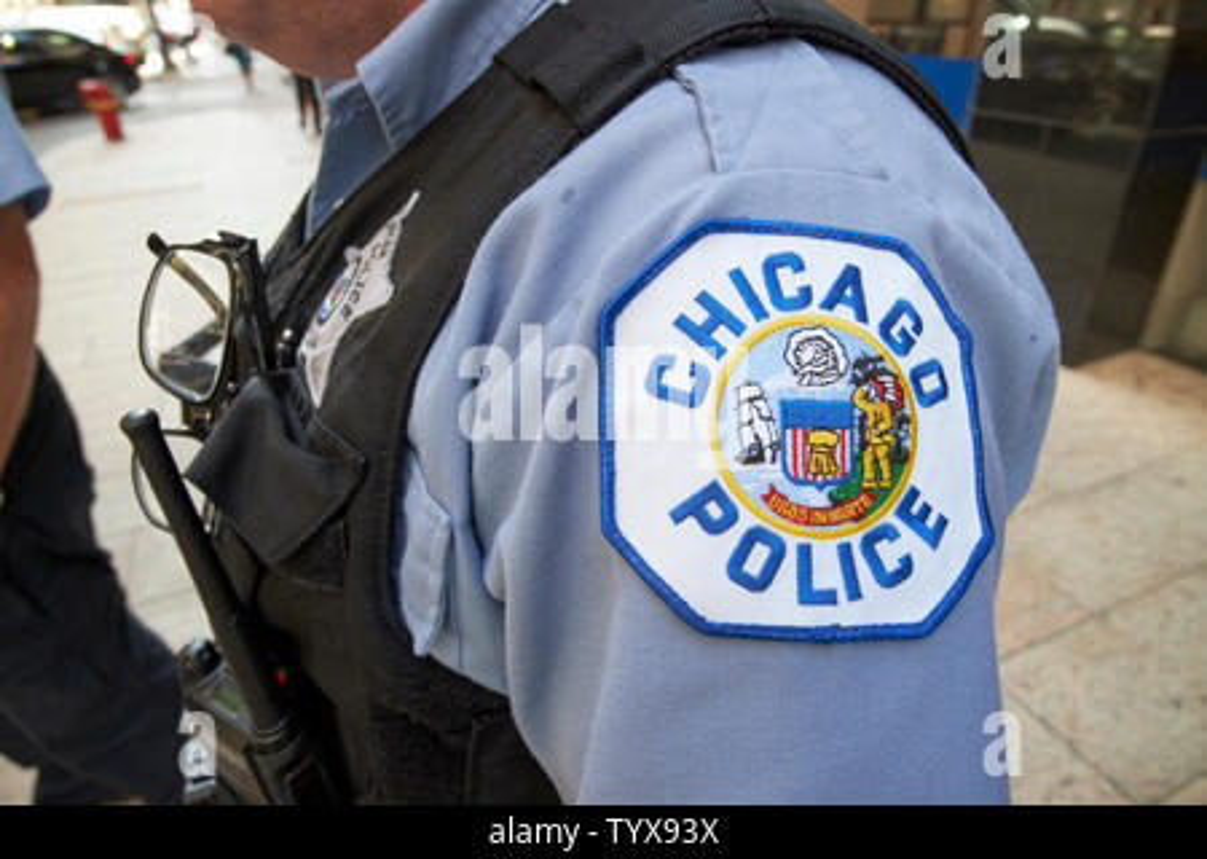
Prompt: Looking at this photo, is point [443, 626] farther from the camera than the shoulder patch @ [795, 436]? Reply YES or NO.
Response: YES

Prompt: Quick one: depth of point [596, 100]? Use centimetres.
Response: 26.0 centimeters

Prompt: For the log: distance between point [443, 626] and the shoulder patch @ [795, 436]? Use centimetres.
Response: 13.3 centimeters

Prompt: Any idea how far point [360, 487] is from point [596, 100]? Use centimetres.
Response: 14.0 centimeters

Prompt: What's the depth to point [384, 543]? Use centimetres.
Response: 28.4 centimeters

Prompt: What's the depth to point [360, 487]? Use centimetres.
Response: 28.9 centimeters

